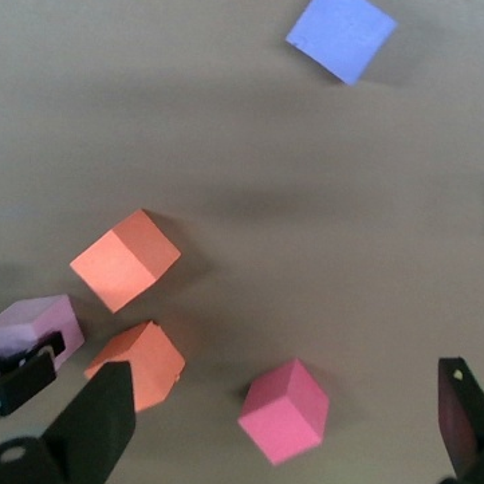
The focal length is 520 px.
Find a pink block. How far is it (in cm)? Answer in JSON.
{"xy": [284, 408], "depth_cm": 48.1}
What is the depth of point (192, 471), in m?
0.598
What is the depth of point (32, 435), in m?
0.617
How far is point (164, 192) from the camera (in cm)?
50.4
